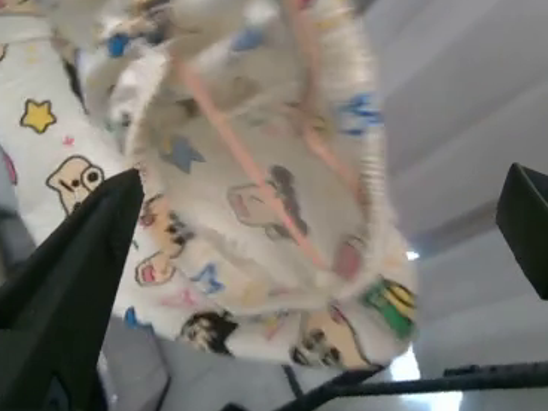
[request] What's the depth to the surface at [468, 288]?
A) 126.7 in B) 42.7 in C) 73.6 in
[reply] B
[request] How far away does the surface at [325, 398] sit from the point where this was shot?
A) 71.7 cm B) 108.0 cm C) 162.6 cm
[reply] B
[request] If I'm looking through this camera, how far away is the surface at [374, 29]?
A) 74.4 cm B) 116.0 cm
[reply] B
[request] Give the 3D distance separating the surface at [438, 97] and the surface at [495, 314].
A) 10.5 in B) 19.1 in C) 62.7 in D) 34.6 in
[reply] B
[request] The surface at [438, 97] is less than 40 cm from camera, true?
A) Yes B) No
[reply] B
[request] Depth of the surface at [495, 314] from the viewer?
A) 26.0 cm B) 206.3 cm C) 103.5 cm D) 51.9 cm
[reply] C
